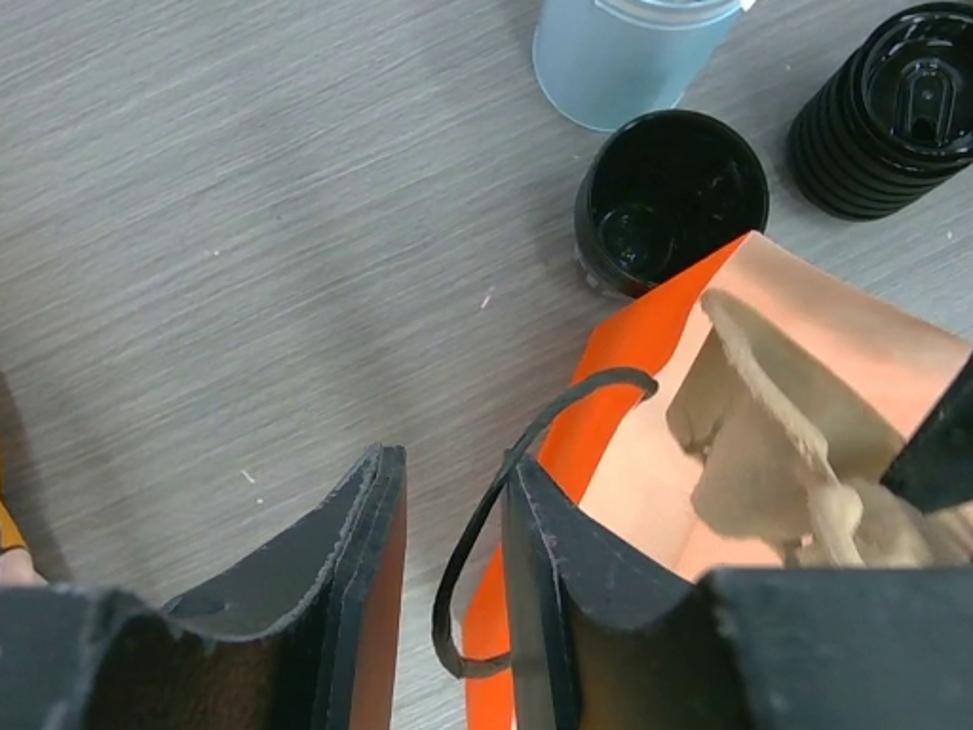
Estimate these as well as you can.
The gripper lines up with the black cup at pixel (675, 189) by moving to the right.
The black cup at pixel (675, 189) is the target; the vertical direction the blue cup at pixel (620, 52) needs to travel in the image is down.
As seen in the photo, from the blue cup at pixel (620, 52) the gripper is off to the left.
